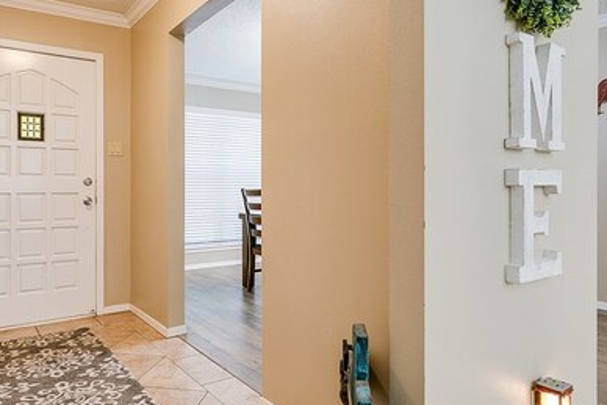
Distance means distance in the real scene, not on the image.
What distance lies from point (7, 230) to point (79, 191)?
1.89ft

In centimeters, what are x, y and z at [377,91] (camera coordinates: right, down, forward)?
(25, -38, 154)

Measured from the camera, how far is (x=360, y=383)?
1.29 m

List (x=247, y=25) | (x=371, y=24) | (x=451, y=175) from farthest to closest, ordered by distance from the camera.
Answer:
1. (x=247, y=25)
2. (x=371, y=24)
3. (x=451, y=175)

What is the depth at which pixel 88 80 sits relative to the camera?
3.53 meters

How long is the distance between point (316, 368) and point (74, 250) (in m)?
2.54

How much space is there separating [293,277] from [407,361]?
0.77 metres

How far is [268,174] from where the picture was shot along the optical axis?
2.11 meters

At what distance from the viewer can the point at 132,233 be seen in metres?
3.75

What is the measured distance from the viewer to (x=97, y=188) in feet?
11.8

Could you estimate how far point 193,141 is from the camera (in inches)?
226

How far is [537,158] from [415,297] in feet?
2.35

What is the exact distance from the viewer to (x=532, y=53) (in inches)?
58.2

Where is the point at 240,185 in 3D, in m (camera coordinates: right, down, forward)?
(-0.90, -0.25, 6.28)

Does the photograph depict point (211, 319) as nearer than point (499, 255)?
No

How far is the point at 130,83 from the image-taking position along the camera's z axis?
147 inches

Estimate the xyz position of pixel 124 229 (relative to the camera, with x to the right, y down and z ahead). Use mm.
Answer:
(-1527, 221, 3751)

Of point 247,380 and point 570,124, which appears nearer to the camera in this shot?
point 570,124

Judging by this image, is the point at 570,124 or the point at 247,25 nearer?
the point at 570,124

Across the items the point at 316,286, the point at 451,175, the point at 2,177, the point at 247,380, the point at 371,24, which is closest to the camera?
the point at 451,175

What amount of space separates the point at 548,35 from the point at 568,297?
94cm

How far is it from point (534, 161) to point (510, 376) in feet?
2.30

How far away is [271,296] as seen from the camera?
2.10 meters
